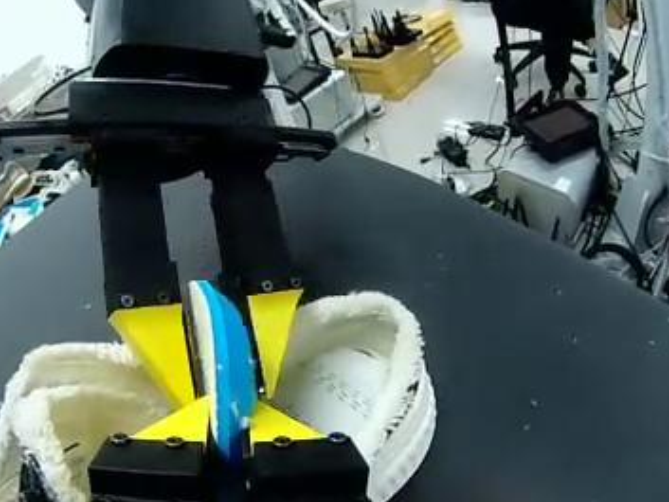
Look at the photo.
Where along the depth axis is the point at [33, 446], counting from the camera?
77 mm

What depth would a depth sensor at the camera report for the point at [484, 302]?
193 mm

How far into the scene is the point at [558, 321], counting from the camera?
173 mm

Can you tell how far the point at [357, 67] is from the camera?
2044 mm

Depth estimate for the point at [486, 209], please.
239 mm

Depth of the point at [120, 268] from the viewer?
115 mm

